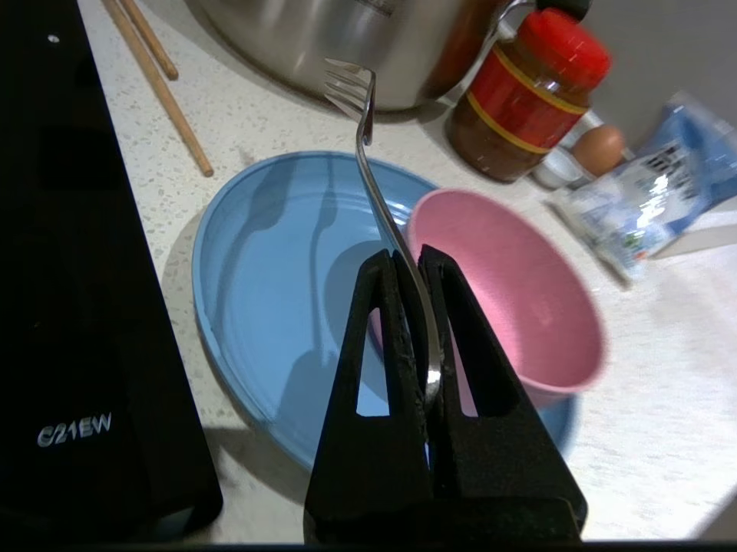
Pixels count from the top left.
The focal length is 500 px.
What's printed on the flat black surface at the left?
C21EW in light lettering
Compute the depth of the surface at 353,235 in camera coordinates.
11.0 inches
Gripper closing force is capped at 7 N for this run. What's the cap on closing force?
7 N
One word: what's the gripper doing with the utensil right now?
Holding
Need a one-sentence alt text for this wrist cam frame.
A black gripper holds a metal fork above a blue plate and a pink bowl on a speckled counter.
